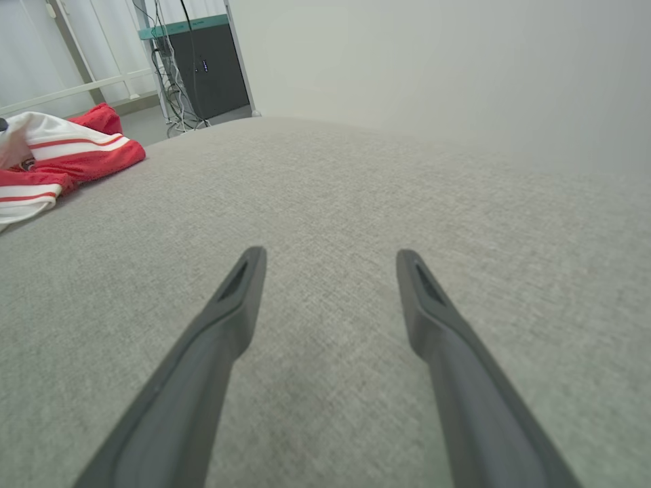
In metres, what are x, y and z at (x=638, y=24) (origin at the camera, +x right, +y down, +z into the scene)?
(0.350, -0.246, 0.338)

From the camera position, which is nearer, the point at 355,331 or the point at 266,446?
the point at 266,446

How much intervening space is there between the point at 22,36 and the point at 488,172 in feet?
9.402

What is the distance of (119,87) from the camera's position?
7.488ft

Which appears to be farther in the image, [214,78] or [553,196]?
[214,78]

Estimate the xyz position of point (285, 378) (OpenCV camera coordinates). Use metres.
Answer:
(-0.013, 0.042, 0.105)

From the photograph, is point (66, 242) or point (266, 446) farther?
point (66, 242)

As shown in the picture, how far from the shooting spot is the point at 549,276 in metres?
0.125

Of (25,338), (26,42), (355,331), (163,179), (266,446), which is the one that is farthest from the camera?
(26,42)

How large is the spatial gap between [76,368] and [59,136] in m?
0.248

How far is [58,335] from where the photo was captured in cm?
13.9

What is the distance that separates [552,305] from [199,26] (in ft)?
5.821

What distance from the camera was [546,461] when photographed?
5.4 cm

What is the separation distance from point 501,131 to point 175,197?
483 millimetres

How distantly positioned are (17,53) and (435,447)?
2.932 meters

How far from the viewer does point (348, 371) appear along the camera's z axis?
0.104m

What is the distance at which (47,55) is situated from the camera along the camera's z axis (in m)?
2.053

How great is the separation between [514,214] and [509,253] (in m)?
0.036

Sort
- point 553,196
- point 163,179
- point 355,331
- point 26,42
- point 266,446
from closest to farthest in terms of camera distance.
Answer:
1. point 266,446
2. point 355,331
3. point 553,196
4. point 163,179
5. point 26,42

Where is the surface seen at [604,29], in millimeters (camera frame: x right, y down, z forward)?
(328, -253, 362)

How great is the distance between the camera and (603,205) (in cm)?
16.2

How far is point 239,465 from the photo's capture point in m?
0.087

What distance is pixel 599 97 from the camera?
15.55 inches
